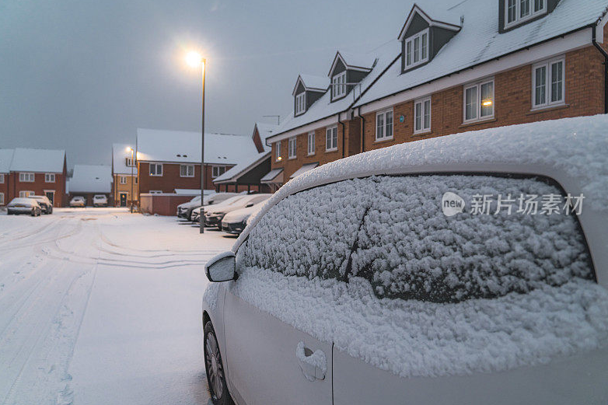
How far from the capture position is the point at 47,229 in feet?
57.7

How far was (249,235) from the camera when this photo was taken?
271 centimetres

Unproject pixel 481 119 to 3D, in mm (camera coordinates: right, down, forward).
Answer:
(5928, -2774, 13146)

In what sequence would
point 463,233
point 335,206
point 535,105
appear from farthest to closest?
point 535,105
point 335,206
point 463,233

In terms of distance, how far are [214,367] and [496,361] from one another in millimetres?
2369

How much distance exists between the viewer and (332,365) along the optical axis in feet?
4.61

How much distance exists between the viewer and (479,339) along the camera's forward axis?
1058 millimetres

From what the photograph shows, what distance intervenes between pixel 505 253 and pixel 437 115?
14.9m

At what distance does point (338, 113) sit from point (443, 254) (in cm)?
1924

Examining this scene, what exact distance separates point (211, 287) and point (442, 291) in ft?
7.48

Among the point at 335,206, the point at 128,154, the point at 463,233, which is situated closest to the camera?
the point at 463,233

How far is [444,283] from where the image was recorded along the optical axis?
4.03 feet

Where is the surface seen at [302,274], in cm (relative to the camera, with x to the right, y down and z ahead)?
(-1, 35, 192)

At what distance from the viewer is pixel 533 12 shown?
489 inches

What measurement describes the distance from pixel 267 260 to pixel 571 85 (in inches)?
465

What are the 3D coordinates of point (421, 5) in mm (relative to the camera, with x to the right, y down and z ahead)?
(4817, -8090, 16228)

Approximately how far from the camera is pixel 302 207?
2.09 meters

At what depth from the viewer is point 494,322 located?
1.06m

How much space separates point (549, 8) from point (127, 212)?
39.0 metres

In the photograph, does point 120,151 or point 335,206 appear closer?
point 335,206

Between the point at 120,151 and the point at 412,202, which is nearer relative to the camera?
the point at 412,202

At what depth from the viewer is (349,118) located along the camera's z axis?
19427 mm

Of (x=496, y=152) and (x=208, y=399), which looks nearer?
(x=496, y=152)
